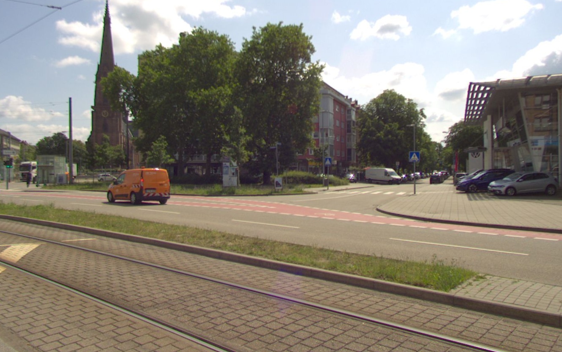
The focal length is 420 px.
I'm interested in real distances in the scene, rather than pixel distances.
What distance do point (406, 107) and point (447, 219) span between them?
67952mm

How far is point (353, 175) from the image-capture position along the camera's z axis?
3084 inches

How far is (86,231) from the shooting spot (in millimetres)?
10368

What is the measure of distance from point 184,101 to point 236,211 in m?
35.4

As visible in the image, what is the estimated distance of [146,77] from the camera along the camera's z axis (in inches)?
2273

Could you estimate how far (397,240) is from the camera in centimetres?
1017

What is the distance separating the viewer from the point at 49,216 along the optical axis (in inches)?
535

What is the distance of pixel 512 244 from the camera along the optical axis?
9.95 metres

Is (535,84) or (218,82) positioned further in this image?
(218,82)

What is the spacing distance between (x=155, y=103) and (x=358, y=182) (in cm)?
3477

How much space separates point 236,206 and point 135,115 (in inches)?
1596

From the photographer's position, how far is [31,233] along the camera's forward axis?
10.6 m

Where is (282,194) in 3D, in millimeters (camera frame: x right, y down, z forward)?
(124, 1376, 32802)

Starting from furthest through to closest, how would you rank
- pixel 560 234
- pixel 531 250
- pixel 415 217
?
pixel 415 217 → pixel 560 234 → pixel 531 250

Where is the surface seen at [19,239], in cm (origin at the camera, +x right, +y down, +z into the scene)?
(-605, 143, 966)

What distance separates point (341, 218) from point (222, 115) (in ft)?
110

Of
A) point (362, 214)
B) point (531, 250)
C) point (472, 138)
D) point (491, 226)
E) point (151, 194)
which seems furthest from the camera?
point (472, 138)

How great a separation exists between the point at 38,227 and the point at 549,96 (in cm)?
3475

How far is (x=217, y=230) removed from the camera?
11.6 m

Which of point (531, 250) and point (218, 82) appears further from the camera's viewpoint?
point (218, 82)

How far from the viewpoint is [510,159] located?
41655 mm

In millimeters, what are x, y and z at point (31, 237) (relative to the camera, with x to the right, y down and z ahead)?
(-6016, 1435, 10077)

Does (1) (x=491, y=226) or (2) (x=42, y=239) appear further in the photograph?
(1) (x=491, y=226)
